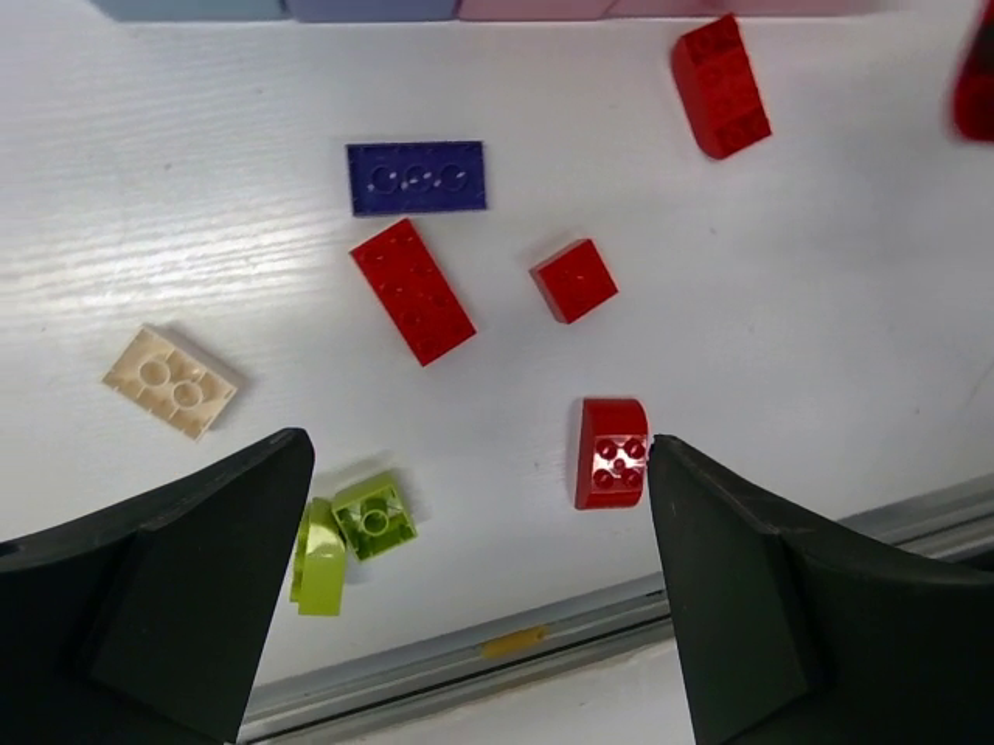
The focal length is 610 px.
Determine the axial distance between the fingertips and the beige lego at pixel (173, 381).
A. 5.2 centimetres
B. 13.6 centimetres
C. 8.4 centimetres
C
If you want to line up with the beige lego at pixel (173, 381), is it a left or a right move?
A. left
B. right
A
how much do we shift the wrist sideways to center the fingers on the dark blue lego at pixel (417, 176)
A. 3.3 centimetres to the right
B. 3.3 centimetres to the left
B
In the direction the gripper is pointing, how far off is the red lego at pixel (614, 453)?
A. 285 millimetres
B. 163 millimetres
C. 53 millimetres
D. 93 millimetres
D
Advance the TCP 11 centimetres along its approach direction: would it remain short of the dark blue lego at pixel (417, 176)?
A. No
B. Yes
B
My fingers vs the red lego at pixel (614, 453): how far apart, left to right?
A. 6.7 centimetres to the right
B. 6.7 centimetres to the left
A
